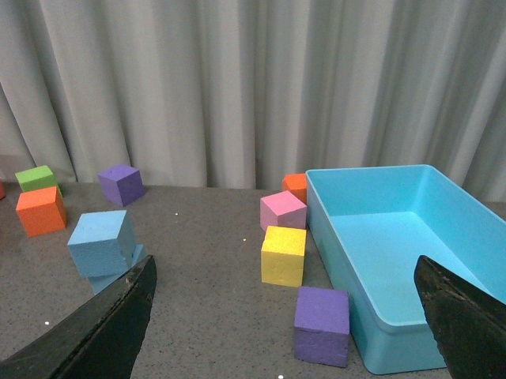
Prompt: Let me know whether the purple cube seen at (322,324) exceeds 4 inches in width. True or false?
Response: false

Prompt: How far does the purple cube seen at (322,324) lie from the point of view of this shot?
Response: around 337 millimeters

